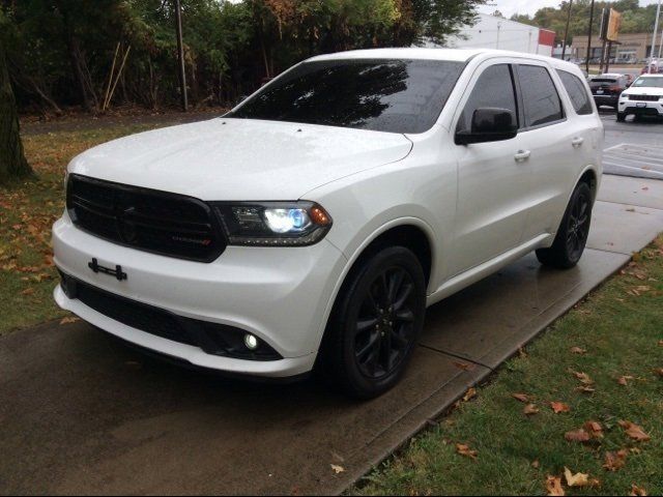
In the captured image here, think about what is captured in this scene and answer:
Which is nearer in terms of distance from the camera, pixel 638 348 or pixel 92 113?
pixel 638 348

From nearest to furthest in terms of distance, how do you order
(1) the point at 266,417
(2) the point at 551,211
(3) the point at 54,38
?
(1) the point at 266,417 → (2) the point at 551,211 → (3) the point at 54,38

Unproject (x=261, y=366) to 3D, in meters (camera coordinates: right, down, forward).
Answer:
(-0.31, 0.51, 2.81)

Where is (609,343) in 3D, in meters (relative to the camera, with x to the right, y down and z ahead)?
(1.80, 0.61, 4.15)

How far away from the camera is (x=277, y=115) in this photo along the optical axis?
421 centimetres

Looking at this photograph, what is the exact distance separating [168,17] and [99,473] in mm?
18471

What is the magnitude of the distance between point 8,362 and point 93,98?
48.9 feet

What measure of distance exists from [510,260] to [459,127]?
121cm

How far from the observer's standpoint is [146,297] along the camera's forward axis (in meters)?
2.89

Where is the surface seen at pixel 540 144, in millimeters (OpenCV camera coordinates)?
(1502, -749, 4613)

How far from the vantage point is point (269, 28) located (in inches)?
834

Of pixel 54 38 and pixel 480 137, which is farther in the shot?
pixel 54 38

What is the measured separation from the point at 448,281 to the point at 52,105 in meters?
15.2

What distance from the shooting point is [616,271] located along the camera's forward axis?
5664mm

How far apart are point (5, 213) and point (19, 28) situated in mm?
10984

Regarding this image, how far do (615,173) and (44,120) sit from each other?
42.1 ft

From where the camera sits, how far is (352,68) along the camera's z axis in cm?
438

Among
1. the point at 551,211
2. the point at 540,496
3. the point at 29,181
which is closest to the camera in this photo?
the point at 540,496

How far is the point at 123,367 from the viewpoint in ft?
11.8

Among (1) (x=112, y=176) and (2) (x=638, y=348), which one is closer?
(1) (x=112, y=176)

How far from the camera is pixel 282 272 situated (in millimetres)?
2732

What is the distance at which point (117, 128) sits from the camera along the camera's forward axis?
45.8ft

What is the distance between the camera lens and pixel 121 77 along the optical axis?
1777cm
